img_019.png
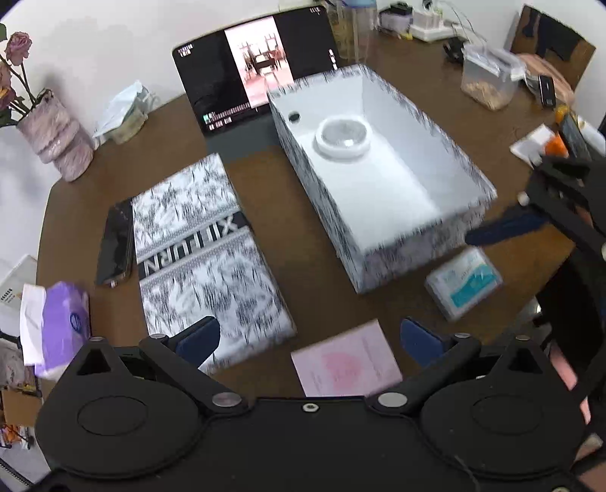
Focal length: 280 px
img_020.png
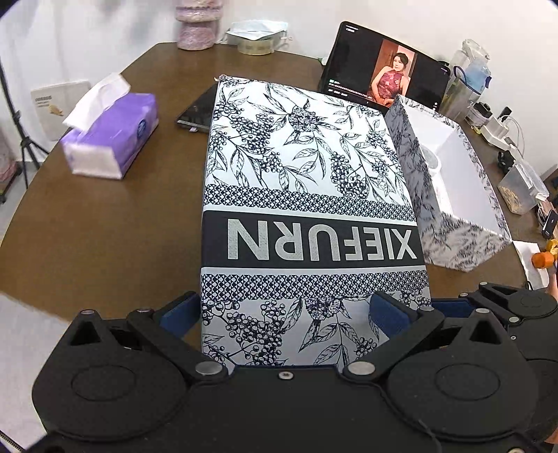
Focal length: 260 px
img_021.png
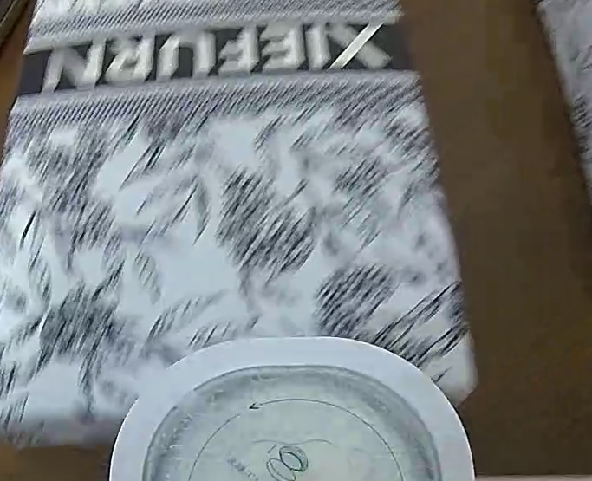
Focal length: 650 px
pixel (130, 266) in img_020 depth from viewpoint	0.24 meters
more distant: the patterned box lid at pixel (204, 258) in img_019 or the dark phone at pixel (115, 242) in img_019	the dark phone
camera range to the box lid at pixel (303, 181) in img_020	0.16 meters
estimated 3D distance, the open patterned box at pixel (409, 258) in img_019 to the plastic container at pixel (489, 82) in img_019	0.43 meters
